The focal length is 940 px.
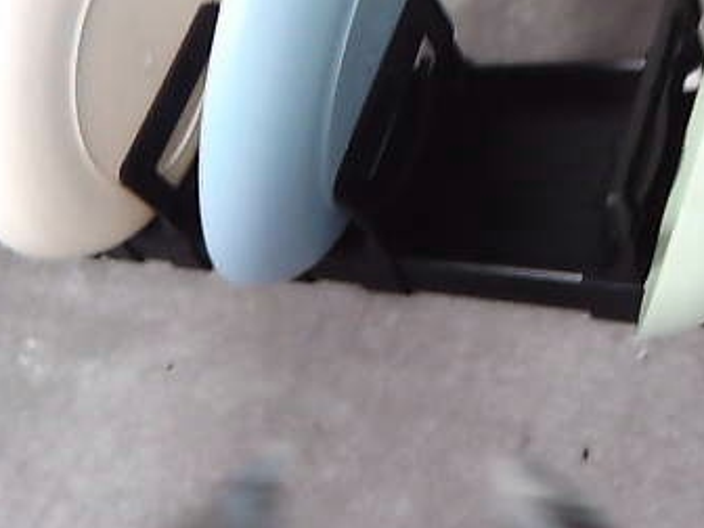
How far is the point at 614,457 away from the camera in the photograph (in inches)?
13.29

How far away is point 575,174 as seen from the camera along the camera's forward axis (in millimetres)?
402

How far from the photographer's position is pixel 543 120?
424 mm

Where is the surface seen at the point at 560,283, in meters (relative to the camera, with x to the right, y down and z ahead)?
(0.080, 0.008, 0.361)

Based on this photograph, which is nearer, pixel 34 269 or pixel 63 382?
pixel 63 382

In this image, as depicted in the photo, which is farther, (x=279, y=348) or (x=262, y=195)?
(x=279, y=348)

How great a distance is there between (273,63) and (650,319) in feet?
0.43

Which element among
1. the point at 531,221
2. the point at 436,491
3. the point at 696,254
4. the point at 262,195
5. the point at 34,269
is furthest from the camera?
the point at 34,269

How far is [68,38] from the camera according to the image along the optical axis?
39.3 centimetres

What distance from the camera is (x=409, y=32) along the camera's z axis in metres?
0.40

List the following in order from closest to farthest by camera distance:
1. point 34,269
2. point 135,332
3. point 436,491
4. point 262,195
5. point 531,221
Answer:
point 262,195, point 436,491, point 531,221, point 135,332, point 34,269

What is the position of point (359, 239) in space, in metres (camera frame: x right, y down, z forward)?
(0.003, -0.010, 0.409)

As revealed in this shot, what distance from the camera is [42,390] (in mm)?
505

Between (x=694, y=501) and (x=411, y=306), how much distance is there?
0.486ft

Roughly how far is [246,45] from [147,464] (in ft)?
0.78

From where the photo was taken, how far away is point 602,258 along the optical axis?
356mm

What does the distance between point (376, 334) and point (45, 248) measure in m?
0.15

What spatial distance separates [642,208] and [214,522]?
0.835 ft

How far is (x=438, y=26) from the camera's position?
412mm

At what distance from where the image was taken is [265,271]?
0.36 m

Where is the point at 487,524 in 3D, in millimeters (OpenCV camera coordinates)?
(51, 98, 349)

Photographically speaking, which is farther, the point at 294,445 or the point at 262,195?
the point at 294,445

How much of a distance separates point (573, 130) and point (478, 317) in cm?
9.4
